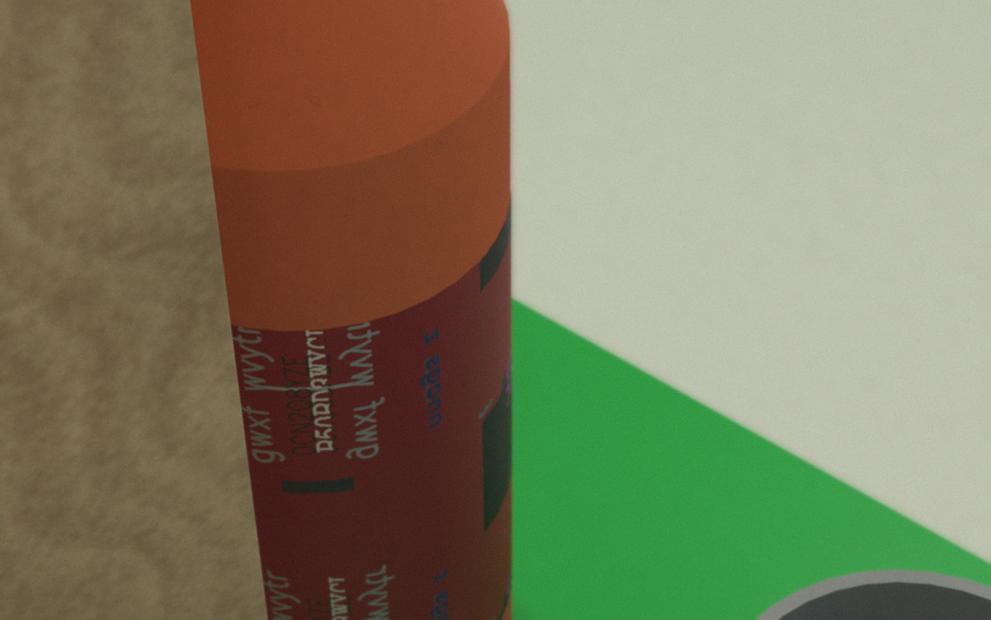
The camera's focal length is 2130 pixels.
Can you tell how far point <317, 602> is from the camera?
Estimated at 41.8 cm.
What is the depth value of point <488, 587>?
Point <488, 587> sits about 44.5 cm away.
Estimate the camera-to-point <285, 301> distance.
36.3 cm.
